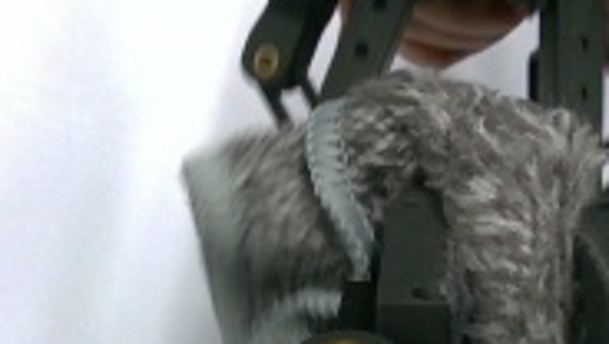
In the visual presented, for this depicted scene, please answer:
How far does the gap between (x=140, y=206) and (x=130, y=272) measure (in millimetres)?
28

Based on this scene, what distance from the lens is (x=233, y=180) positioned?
9.2 cm

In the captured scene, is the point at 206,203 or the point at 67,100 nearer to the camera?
the point at 206,203

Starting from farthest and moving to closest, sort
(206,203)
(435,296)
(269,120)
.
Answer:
1. (269,120)
2. (206,203)
3. (435,296)

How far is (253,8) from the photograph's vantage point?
34.2 cm

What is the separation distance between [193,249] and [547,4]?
174mm

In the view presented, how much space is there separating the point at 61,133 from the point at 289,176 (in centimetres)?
23.9

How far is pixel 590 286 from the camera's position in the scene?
7.5cm

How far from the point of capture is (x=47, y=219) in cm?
29.0

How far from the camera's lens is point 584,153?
0.291ft

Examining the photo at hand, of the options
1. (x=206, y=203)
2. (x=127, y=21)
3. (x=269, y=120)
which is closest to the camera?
(x=206, y=203)

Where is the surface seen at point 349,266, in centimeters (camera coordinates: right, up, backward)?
(0.6, -1.2, -8.9)

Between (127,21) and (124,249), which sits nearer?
(124,249)

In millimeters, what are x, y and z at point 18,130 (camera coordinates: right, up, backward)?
(-112, 16, -312)

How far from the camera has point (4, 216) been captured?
0.291 meters

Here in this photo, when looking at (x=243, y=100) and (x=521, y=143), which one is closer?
(x=521, y=143)

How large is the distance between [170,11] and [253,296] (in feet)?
0.886

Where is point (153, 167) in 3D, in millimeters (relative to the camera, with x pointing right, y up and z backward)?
(-58, 2, -300)

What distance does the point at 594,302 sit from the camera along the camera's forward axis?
0.241ft

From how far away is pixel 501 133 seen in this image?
8.5cm

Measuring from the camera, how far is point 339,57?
148 millimetres

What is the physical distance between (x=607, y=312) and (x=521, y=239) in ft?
0.045
